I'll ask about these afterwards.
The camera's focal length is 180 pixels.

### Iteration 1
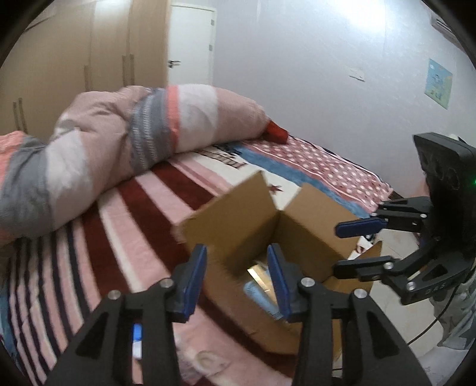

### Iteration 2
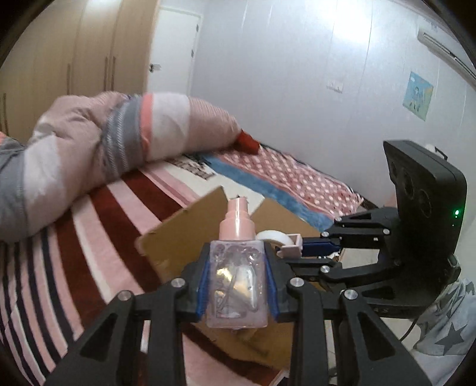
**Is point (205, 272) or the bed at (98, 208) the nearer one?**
The closer one is point (205, 272).

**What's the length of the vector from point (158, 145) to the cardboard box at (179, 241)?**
45.6 centimetres or so.

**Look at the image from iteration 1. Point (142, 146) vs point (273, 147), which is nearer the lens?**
Point (142, 146) is nearer.

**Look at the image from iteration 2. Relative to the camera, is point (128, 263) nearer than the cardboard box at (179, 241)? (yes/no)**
No

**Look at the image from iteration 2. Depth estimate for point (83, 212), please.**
The camera is 39.3 centimetres from point (83, 212).

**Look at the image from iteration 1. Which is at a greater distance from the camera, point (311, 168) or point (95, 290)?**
Point (311, 168) is the more distant one.

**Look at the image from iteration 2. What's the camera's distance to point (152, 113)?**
It's 50.7 centimetres away.

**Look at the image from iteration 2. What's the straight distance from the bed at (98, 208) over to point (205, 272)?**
approx 50.5 centimetres

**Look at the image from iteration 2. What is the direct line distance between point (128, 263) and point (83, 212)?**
~25.8 centimetres

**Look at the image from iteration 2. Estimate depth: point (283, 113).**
That's 184.4 centimetres.

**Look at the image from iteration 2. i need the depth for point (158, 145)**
Depth: 55.6 centimetres.

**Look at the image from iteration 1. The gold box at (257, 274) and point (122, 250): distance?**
About 28.7 centimetres, straight-line.

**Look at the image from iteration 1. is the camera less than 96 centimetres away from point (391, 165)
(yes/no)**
No

